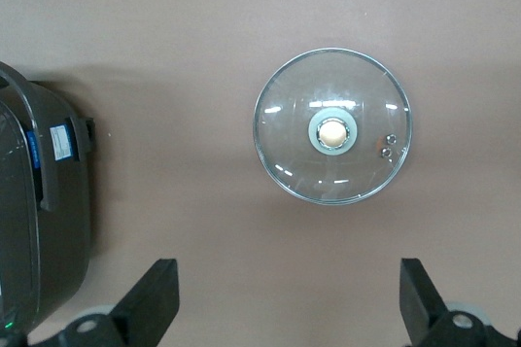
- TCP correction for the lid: 35 mm right and 27 mm up
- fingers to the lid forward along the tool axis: 353 mm
